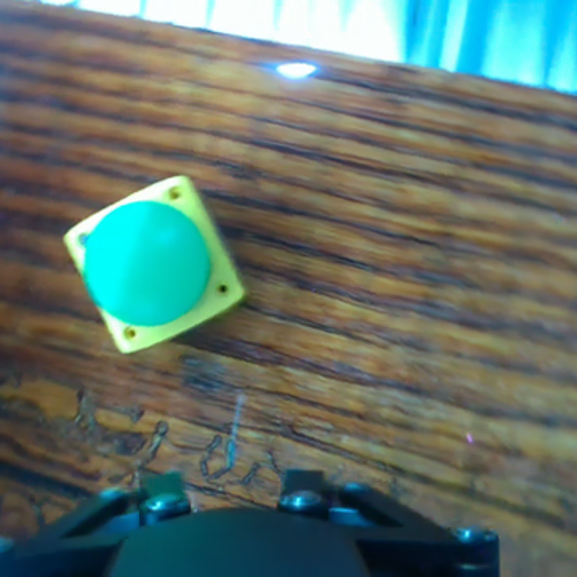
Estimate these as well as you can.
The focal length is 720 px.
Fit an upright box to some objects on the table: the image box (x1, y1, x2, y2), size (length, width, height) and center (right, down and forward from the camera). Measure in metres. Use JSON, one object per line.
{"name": "yellow and green button", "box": [64, 176, 245, 353], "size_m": [0.072, 0.071, 0.095], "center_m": [-0.068, -0.012, 0.382]}

